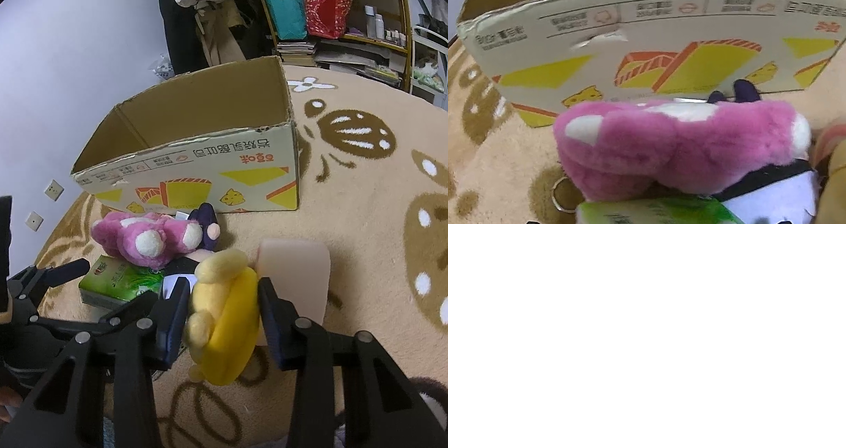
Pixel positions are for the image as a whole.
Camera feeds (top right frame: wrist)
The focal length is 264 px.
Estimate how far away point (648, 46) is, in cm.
13.3
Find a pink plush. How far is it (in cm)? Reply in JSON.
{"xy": [672, 147], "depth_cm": 10.3}
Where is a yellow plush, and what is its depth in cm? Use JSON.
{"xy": [843, 212], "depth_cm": 10.5}
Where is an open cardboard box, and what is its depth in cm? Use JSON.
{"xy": [663, 40], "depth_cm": 13.0}
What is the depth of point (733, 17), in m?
0.12
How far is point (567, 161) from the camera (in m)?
0.11
